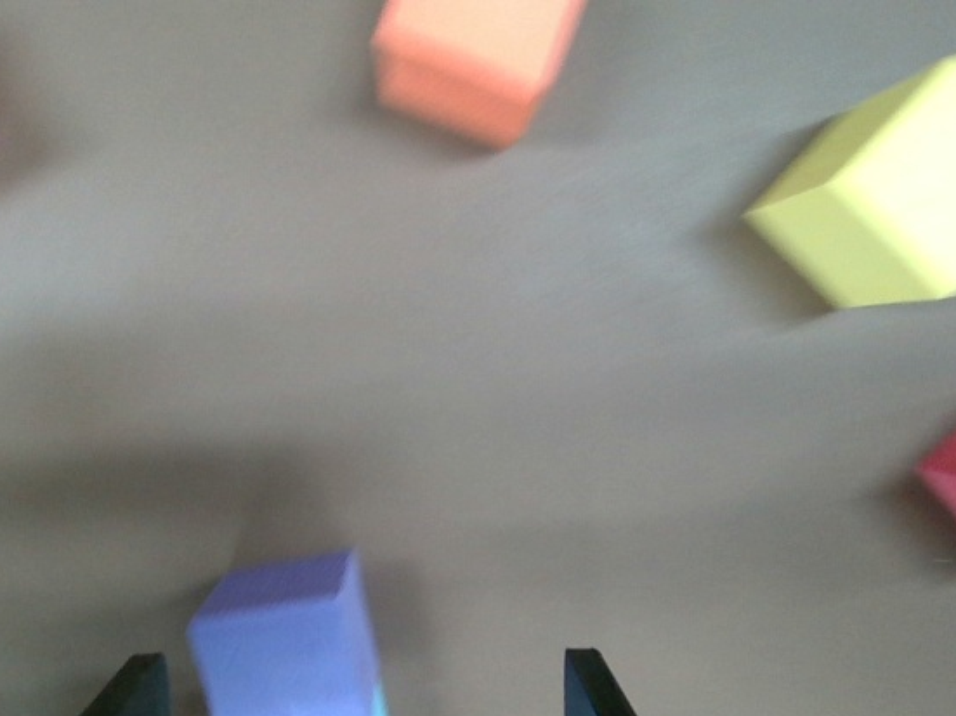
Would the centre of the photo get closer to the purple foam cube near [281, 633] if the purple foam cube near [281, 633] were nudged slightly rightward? yes
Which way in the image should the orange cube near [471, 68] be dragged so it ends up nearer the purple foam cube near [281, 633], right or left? left
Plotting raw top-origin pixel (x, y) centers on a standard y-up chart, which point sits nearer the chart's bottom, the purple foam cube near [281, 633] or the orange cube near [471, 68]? the orange cube
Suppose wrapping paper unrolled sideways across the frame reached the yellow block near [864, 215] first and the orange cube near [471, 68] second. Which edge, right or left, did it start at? right
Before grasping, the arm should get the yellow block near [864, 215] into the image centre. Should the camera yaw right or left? right
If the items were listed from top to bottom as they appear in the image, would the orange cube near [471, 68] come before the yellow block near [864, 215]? yes
